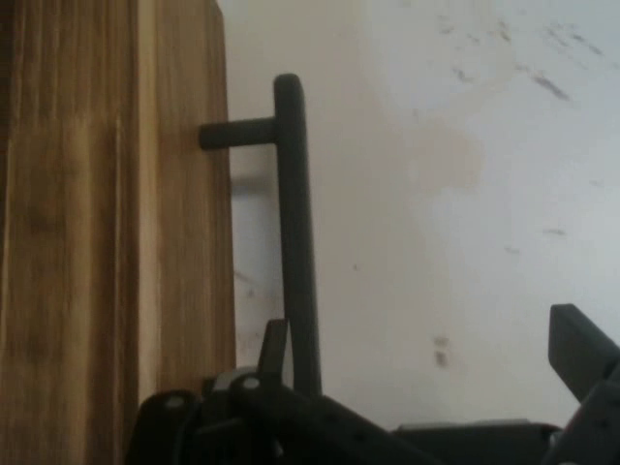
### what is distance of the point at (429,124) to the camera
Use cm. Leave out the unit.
35.0

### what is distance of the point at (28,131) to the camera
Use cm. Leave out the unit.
23.7

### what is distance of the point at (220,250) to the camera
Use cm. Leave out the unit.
32.4

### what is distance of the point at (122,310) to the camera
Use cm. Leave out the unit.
21.7

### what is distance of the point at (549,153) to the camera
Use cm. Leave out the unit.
33.6

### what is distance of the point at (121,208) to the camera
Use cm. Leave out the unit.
22.9

